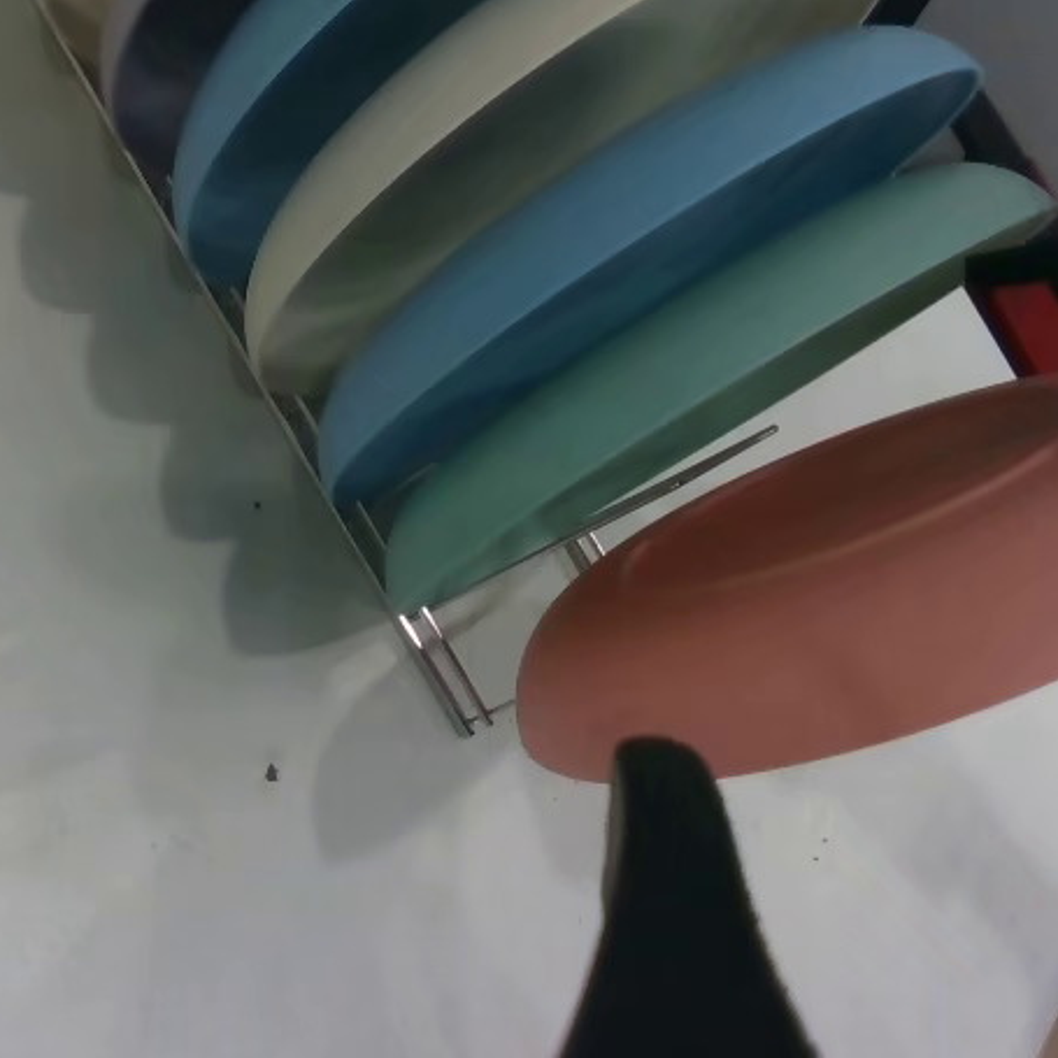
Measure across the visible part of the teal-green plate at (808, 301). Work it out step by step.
Actual size ≈ 16.7 cm
Edge pixels: (387, 566), (1007, 172)
Apparent size = sqrt((1007 - 387)^2 + (566 - 172)^2) = 735 px
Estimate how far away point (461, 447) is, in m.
0.339
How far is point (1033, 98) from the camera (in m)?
1.263
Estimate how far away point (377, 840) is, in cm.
40.0
